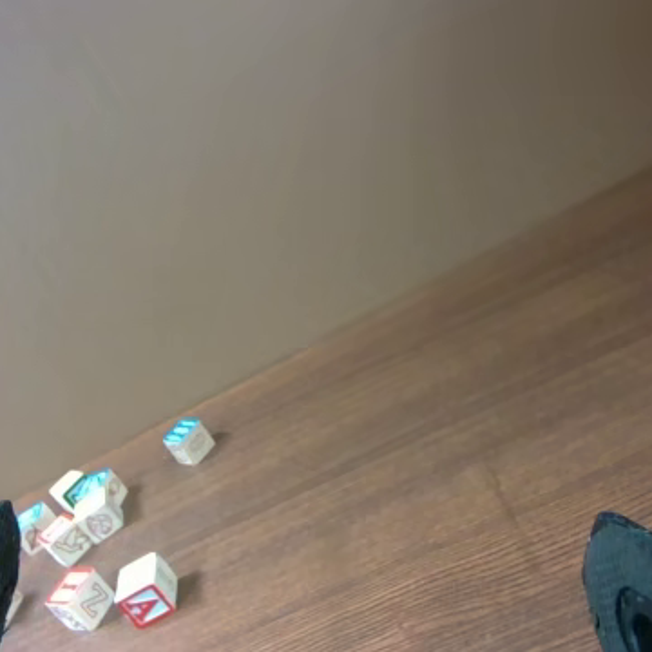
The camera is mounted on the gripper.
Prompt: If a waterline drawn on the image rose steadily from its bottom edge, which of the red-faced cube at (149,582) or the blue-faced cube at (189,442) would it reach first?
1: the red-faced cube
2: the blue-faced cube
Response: 1: the red-faced cube

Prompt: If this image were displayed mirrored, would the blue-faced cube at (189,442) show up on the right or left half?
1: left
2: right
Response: 2: right

